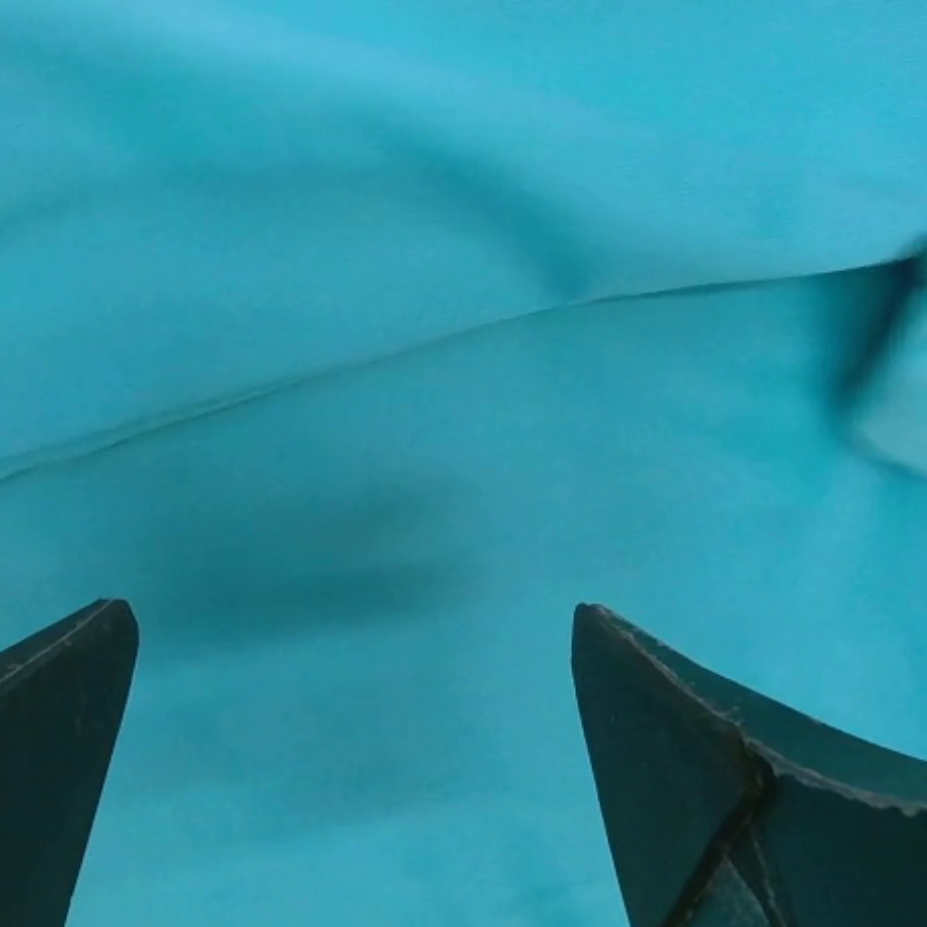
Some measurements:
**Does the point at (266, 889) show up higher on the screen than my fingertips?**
no

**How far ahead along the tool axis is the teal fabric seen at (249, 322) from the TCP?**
about 2.6 in

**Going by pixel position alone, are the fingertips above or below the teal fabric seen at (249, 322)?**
below

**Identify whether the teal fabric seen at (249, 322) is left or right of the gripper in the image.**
left

